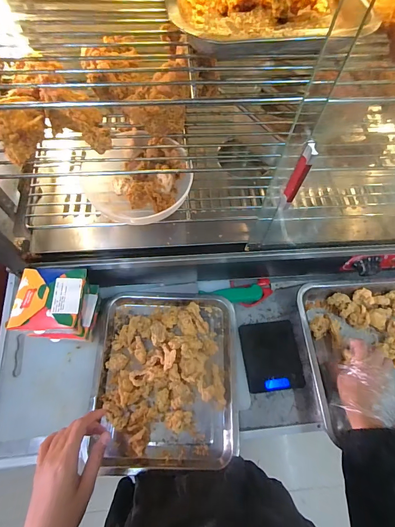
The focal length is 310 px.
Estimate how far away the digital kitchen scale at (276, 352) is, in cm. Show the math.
Edges: (265, 322), (277, 390)
Real size ≈ 13.2 cm
Size in pixels = √((277 - 265)² + (390 - 322)²) = 69 px
Depth = focal length × real size / size in pixels = 310 × 13.2 / 69 = 59.3 cm
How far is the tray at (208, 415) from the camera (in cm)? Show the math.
Edges: (164, 295), (164, 468)
Real size ≈ 31.3 cm
Size in pixels = 468 - 295 = 173 px
Depth = focal length × real size / size in pixels = 310 × 31.3 / 173 = 56.1 cm
